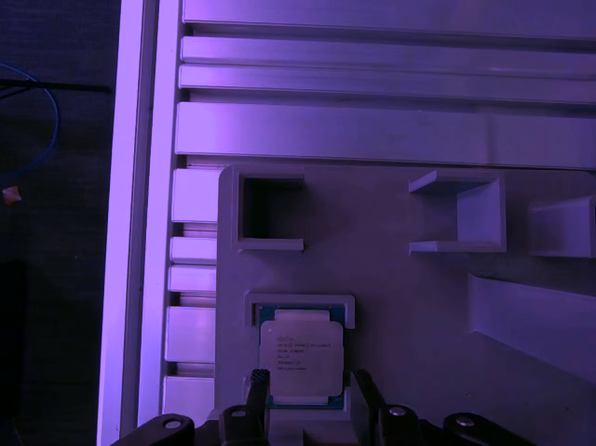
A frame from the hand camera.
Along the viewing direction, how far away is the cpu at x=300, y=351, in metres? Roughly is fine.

0.19 m.

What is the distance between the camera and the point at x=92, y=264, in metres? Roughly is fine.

1.05 m.

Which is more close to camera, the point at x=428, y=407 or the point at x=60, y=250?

The point at x=428, y=407.

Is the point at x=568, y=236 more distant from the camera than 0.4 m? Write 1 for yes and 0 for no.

0

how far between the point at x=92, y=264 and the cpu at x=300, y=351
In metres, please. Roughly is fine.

1.04 m.

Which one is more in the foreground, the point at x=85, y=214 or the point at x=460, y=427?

The point at x=460, y=427.

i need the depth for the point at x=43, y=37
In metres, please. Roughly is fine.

1.08 m.

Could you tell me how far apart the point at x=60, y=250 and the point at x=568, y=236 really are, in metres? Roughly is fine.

1.20 m.

